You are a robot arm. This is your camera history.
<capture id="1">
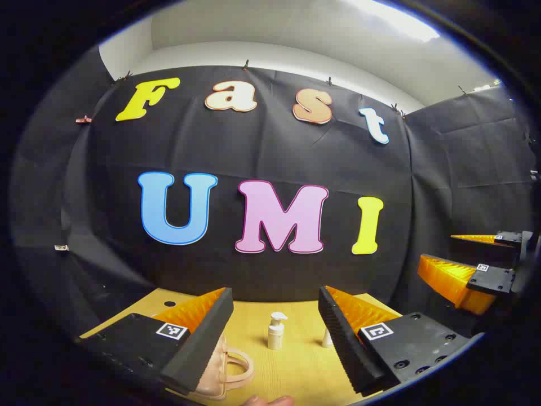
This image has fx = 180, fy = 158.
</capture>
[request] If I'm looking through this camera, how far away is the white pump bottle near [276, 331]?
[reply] About 0.392 m
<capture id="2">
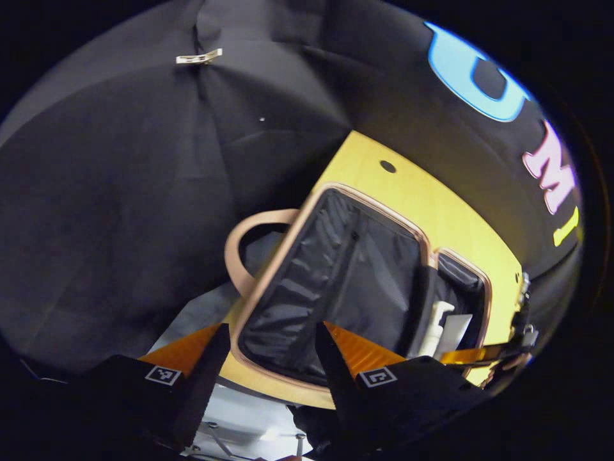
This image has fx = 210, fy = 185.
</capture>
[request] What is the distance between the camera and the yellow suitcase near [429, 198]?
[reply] About 0.511 m
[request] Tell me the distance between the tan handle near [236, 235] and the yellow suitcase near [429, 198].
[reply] About 0.524 m
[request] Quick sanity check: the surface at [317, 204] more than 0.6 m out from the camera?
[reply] No
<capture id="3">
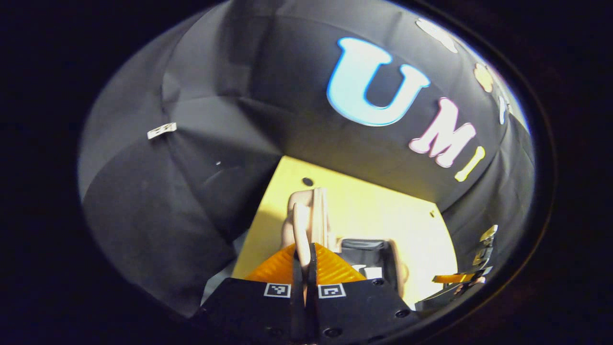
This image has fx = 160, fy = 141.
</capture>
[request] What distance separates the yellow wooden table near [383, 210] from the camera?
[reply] About 0.635 m
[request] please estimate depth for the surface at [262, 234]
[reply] About 0.407 m
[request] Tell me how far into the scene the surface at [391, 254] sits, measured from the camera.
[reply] About 0.392 m
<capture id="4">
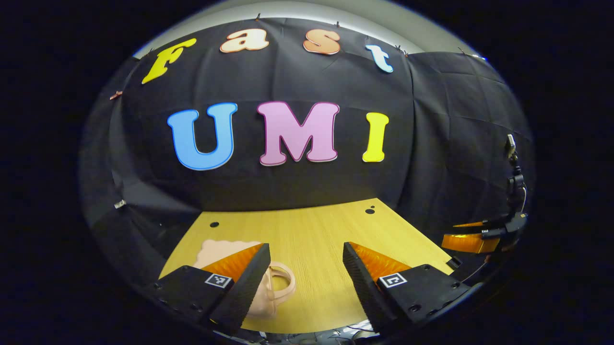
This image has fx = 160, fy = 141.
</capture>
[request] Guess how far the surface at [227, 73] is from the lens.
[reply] About 0.435 m
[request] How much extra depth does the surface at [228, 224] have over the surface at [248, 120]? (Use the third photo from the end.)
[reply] About 0.145 m
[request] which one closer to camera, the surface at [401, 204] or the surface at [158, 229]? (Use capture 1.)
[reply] The surface at [158, 229]
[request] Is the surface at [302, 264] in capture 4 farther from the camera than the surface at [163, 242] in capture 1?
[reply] No
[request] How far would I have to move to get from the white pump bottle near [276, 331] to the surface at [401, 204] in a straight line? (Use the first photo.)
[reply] About 0.892 m
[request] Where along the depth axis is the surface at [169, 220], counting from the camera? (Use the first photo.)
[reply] About 0.660 m
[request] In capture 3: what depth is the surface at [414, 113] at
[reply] About 0.399 m
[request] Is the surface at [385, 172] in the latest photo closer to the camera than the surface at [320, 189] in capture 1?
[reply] No
